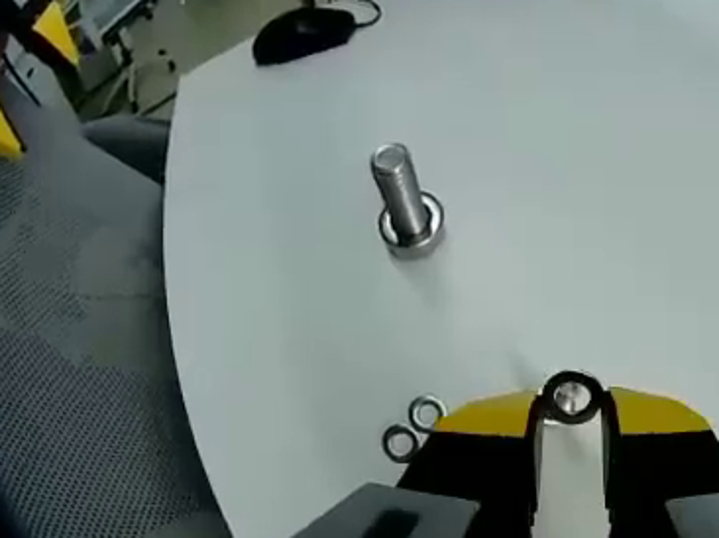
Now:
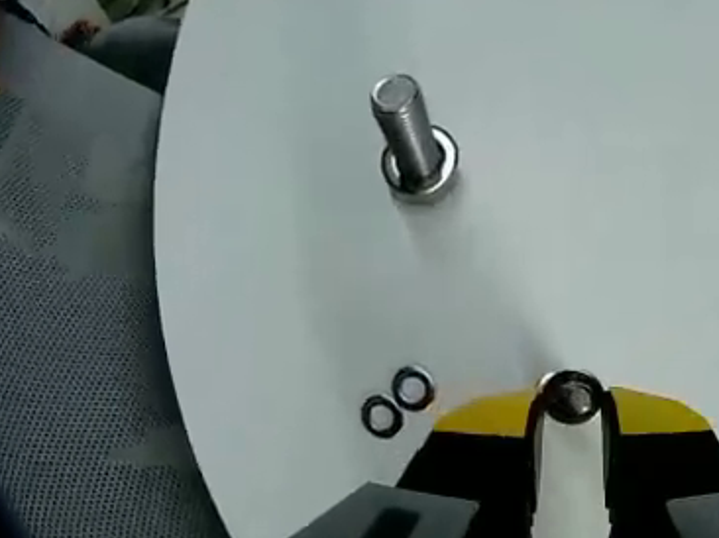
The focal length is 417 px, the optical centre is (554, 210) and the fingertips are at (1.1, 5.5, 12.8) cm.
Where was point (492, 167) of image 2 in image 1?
[474, 221]
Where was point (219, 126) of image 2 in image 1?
[221, 207]
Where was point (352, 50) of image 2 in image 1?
[337, 134]
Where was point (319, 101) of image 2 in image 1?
[313, 180]
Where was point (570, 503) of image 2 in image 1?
[571, 503]
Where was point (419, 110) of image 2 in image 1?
[410, 173]
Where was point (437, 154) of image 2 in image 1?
[425, 213]
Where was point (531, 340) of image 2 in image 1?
[523, 360]
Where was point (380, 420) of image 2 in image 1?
[400, 446]
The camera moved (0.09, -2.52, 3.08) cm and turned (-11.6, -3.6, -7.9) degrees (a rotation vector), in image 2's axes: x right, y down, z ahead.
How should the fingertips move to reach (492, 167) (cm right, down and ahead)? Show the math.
Same point in image 1: (474, 221)
Lens distortion: small
Without the rotation = (474, 221) rotated by (11.6, 3.6, 7.9) degrees = (505, 127)
Parallax in y = 127 - 167 = -40 px
Pixels from centre = 127 - 210 = -83 px
Depth = (focal length * move down - pixels from centre * move ahead) / parallax = (417 * (-2.52) - (-83) * 3.08) / (-40) = (-1050.84 - (-255.64)) / (-40) = -795.2 / (-40) = 19.9 cm
Right of the camera = (x - centre x) * depth / focal length = (492 - 554) * 19.9 / 417 = -3.0 cm
Down from the camera = (y - centre y) * depth / focal length = (167 - 210) * 19.9 / 417 = -2.1 cm
Offset = (right, down, depth) - fingertips = (-3.0, -2.1, 19.9) - (1.1, 5.5, 12.8) = (-4.1, -7.6, 7.1) cm
Between the fingers? no
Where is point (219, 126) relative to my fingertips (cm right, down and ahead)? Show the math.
Same point in image 1: (221, 207)
Lens distortion: too large to triangulate
Depth by eye ≈ 19.8 cm
Right of the camera ≈ -21.5 cm
Down from the camera ≈ -5.4 cm
Offset = (right, down, depth) - fingertips = (-21.5, -5.4, 19.8) - (1.1, 5.5, 12.8) = (-22.6, -10.9, 7.0) cm
Between the fingers? no
